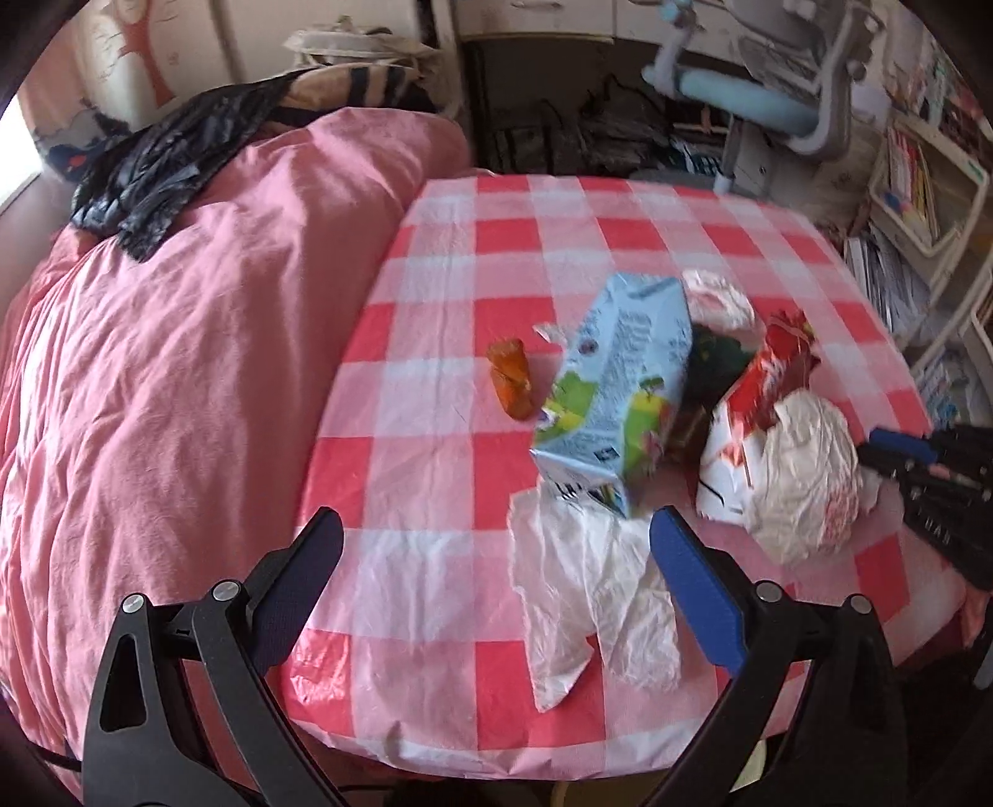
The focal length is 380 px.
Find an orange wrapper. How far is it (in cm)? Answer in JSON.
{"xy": [512, 377], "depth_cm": 20.4}
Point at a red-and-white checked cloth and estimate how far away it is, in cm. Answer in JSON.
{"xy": [408, 668], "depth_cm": 13.6}
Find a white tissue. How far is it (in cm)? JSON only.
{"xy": [584, 575], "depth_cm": 15.8}
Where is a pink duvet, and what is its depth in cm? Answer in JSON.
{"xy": [167, 388], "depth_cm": 17.5}
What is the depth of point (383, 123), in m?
0.405
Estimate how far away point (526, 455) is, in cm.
19.7
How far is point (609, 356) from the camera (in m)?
0.183
